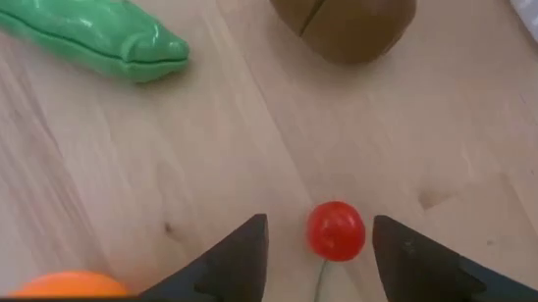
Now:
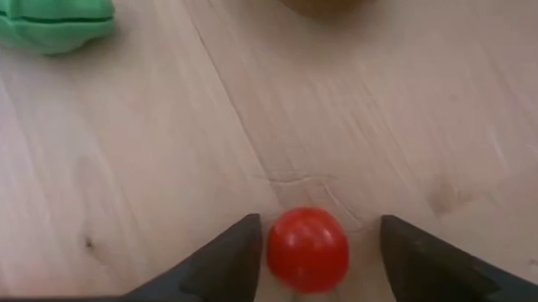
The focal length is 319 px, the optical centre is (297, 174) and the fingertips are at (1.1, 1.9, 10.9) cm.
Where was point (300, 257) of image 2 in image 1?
[332, 234]
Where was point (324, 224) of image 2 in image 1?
[348, 213]
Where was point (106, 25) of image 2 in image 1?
[183, 64]
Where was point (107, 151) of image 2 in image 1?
[180, 158]
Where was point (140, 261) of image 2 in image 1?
[207, 241]
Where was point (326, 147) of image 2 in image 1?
[345, 158]
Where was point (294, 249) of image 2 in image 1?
[327, 229]
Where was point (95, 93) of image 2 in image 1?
[170, 112]
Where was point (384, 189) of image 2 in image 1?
[386, 189]
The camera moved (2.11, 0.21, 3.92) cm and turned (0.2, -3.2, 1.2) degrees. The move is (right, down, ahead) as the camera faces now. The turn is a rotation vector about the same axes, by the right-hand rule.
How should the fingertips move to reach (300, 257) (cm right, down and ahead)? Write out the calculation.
Same point in image 1: (332, 234)
Lens distortion: small
With the camera's turn undone = (332, 234) rotated by (-0.2, 3.2, -1.2) degrees = (351, 235)
Disparity in x = 351 − 300 = 51 px
Pixels from centre = 351 − 297 = 54 px
Depth = (focal length × move right − pixels from centre × move ahead) / disparity = (319 × 2.11 − 54 × 3.92) / 51 = (673.09 − 211.68) / 51 = 461.41 / 51 = 9.0 cm
Right of the camera = (x − centre x) × depth / focal length = (300 − 297) × 9.0 / 319 = 0.1 cm
Down from the camera = (y − centre y) × depth / focal length = (257 − 174) × 9.0 / 319 = 2.3 cm
From the fingertips = (right, down, depth) − fingertips = (0.1, 2.3, 9.0) − (1.1, 1.9, 10.9) = (-1.0, 0.4, -1.9) cm
Would closing now pinch that exact spot? yes
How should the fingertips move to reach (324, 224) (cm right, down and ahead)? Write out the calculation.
Same point in image 1: (348, 213)
Lens distortion: small
With the camera's turn undone = (348, 213) rotated by (-0.2, 3.2, -1.2) degrees = (367, 213)
Disparity in x = 367 − 324 = 43 px
Pixels from centre = 367 − 297 = 70 px
Depth = (focal length × move right − pixels from centre × move ahead) / disparity = (319 × 2.11 − 70 × 3.92) / 43 = (673.09 − 274.4) / 43 = 398.69 / 43 = 9.3 cm
Right of the camera = (x − centre x) × depth / focal length = (324 − 297) × 9.3 / 319 = 0.8 cm
Down from the camera = (y − centre y) × depth / focal length = (224 − 174) × 9.3 / 319 = 1.5 cm
From the fingertips = (right, down, depth) − fingertips = (0.8, 1.5, 9.3) − (1.1, 1.9, 10.9) = (-0.3, -0.4, -1.6) cm
Would closing now pinch that exact spot? yes
